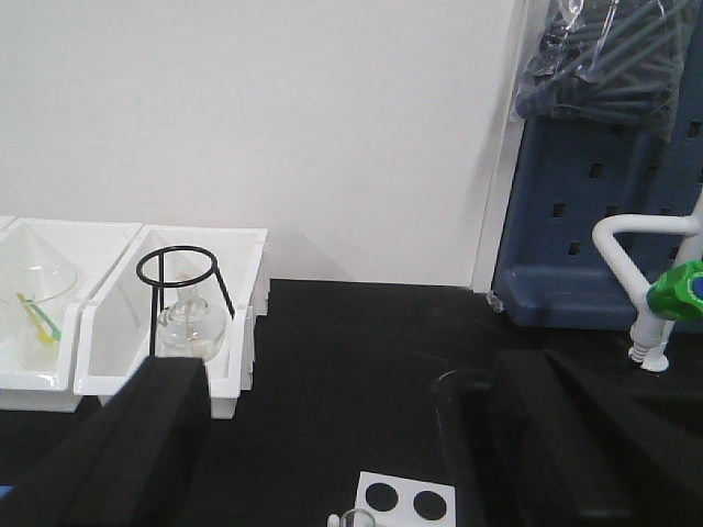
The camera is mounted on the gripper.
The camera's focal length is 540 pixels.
The rack at [405, 500] — depth? In cm, please. Roughly is fine.
38
Checking: how far is the white tap at [644, 286] from my camera right now? In cm, please. Roughly is fine.
46
From the camera, how far is the point at [570, 298]? In cm, please. Roughly is fine.
70
